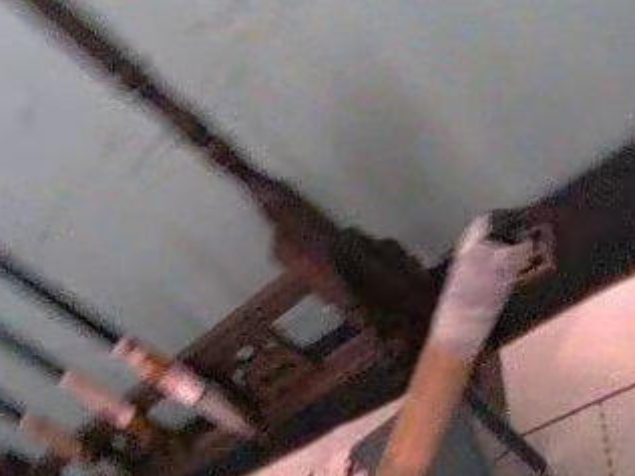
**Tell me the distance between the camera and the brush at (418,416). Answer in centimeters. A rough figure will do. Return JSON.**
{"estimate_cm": 20}

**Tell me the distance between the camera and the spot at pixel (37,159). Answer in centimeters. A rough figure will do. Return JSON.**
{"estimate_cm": 45}

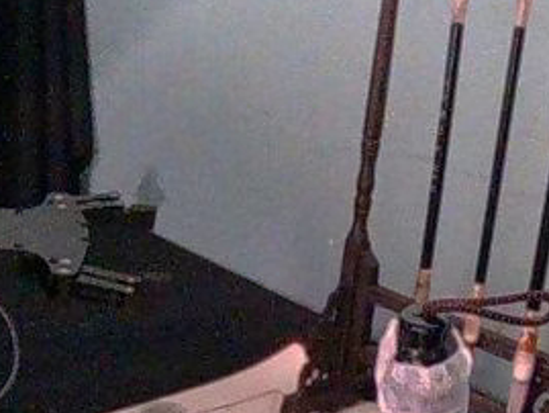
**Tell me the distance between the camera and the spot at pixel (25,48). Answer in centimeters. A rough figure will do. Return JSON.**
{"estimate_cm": 109}

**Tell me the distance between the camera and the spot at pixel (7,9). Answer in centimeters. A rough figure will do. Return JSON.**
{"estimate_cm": 109}

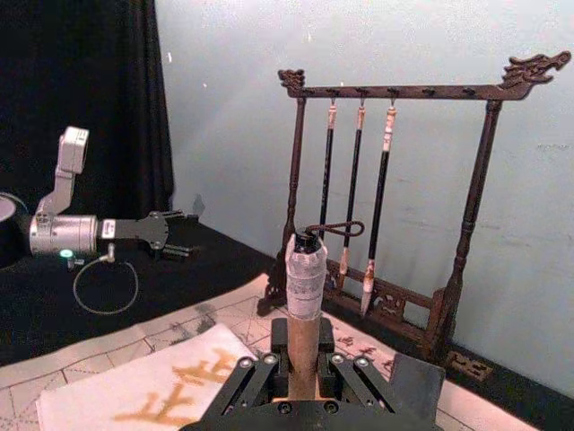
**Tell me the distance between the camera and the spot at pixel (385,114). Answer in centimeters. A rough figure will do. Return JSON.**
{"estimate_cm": 55}

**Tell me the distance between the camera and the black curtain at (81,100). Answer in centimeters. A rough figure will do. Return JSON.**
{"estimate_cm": 94}

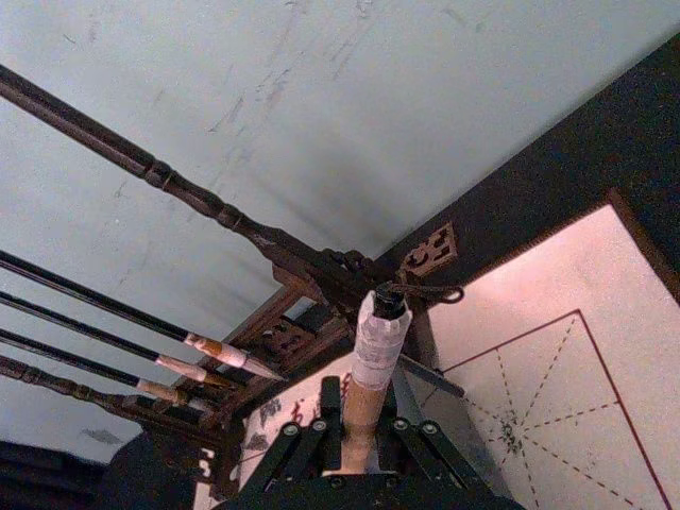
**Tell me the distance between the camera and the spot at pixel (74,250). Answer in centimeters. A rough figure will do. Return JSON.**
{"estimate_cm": 42}

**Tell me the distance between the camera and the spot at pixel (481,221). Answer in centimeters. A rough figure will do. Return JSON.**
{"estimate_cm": 31}

